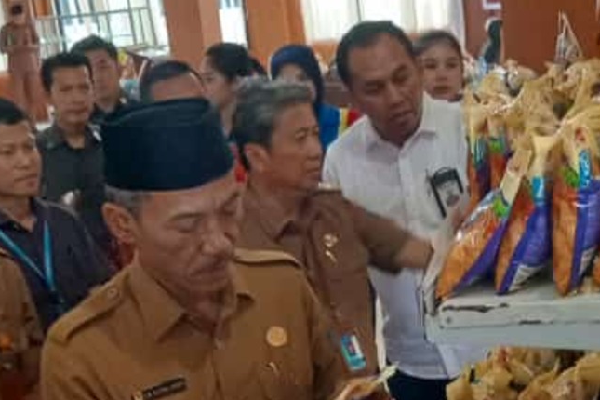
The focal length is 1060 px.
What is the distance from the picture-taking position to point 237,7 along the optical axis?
15.0 m

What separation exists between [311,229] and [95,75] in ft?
8.81

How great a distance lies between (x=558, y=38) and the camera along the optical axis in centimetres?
237

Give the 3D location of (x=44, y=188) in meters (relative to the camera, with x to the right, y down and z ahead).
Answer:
(-0.87, -0.04, 3.62)

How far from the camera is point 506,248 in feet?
5.05

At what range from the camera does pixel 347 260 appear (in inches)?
91.6

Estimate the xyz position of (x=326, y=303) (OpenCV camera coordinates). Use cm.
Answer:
(6, 23, 230)

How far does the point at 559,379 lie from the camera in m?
1.88

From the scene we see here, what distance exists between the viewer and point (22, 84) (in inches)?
416

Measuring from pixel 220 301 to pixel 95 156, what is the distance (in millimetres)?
2216

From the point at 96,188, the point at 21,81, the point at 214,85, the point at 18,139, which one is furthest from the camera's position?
the point at 21,81

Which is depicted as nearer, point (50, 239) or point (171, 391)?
point (171, 391)

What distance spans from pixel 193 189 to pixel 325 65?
39.8 feet

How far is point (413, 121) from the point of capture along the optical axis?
2.59 m

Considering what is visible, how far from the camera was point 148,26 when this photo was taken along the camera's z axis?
1598 centimetres

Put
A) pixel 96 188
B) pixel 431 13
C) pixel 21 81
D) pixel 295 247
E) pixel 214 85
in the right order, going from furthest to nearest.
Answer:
pixel 431 13, pixel 21 81, pixel 214 85, pixel 96 188, pixel 295 247

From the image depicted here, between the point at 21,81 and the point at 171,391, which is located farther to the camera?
the point at 21,81

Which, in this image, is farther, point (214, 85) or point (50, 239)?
point (214, 85)

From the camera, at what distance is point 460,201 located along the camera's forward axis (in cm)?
213

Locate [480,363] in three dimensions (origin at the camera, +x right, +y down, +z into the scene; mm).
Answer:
(356, 322, 2064)

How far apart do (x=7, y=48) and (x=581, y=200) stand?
35.7 feet

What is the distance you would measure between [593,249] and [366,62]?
118cm

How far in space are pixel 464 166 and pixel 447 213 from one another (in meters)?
0.21
